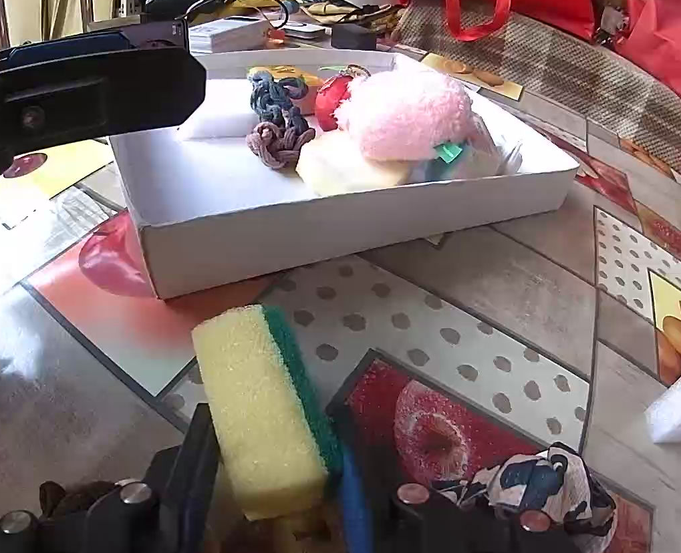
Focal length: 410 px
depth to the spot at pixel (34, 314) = 0.151 metres
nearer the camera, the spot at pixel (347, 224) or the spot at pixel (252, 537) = the spot at pixel (252, 537)
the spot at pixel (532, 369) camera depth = 0.176 metres
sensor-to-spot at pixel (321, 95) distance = 0.270 metres
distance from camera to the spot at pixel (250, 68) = 0.349 metres
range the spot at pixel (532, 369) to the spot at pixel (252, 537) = 0.141 metres
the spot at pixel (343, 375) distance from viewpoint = 0.157 metres
